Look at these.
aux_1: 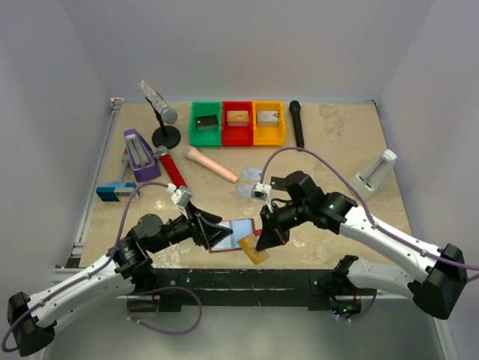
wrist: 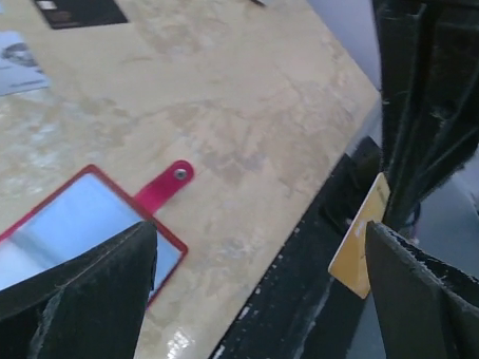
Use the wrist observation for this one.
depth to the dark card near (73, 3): 39 centimeters.
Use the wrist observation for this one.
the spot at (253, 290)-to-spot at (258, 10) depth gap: 22 centimeters.
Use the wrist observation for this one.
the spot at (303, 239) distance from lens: 43 centimeters.
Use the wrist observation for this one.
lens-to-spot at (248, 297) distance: 37 centimeters.
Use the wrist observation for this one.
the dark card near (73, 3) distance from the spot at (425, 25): 34 centimeters.
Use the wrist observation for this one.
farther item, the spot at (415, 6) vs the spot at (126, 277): The spot at (415, 6).
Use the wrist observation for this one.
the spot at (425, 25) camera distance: 17 centimeters.
